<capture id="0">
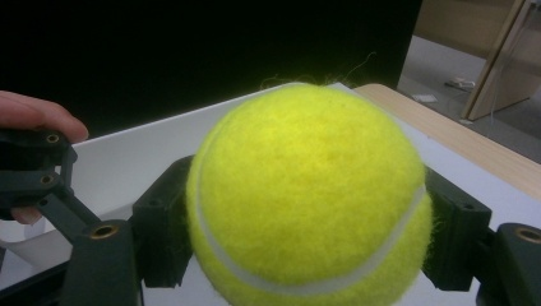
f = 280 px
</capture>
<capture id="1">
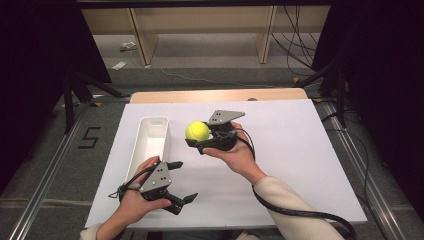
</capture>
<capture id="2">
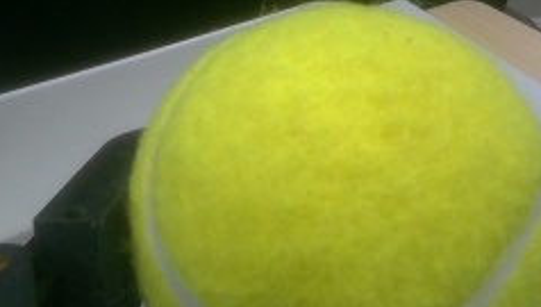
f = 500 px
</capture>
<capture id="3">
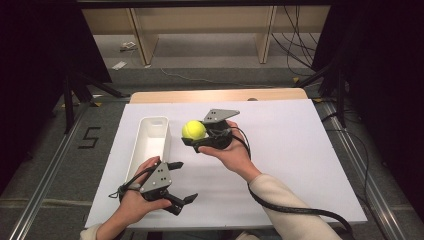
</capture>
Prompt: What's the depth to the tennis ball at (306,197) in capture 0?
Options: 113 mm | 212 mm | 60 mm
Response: 60 mm

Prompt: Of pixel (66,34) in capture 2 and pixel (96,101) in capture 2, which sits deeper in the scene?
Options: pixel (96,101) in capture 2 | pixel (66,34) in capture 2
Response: pixel (66,34) in capture 2

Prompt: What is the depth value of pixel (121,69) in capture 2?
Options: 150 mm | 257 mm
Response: 257 mm

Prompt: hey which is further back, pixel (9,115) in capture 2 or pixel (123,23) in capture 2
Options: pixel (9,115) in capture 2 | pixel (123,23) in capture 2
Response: pixel (123,23) in capture 2

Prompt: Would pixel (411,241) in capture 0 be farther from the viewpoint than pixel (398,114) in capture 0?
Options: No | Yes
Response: No

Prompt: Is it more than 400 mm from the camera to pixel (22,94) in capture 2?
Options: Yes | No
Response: No

